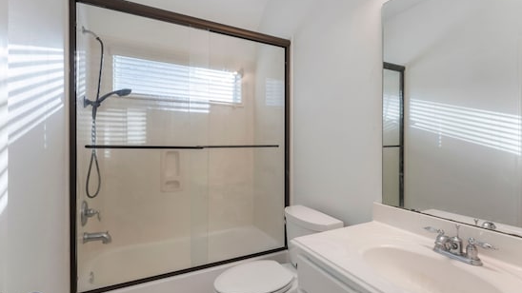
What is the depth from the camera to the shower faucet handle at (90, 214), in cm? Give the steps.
Edges: (84, 200), (84, 226)
Actual span across the view ≈ 16.8 cm
Span in pixels = 226 - 200 = 26 px
Focal length ≈ 250 px
Distance from the camera = focal length × actual span / span in pixels = 250 × 16.8 / 26 = 161.5 cm
